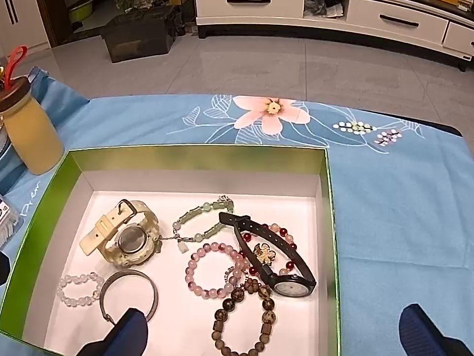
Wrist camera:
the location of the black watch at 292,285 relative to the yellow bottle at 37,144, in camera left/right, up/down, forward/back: 346 mm right, 160 mm down and 66 mm back
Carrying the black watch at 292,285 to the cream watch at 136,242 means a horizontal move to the left in the frame.
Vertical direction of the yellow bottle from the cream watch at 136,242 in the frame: up
